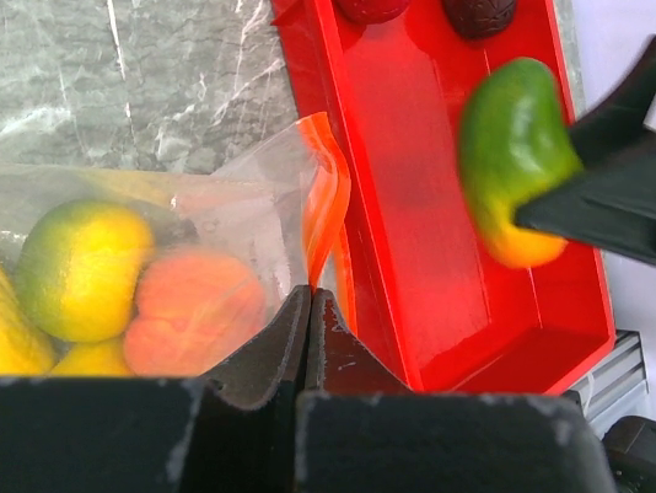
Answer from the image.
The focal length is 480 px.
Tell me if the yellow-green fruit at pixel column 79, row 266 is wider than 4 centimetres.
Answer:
Yes.
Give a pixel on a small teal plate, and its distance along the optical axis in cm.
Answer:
Small teal plate not found.
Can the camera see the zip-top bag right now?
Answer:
Yes.
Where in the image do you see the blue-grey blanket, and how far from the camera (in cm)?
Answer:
Not found.
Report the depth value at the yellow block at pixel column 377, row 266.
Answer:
Not found.
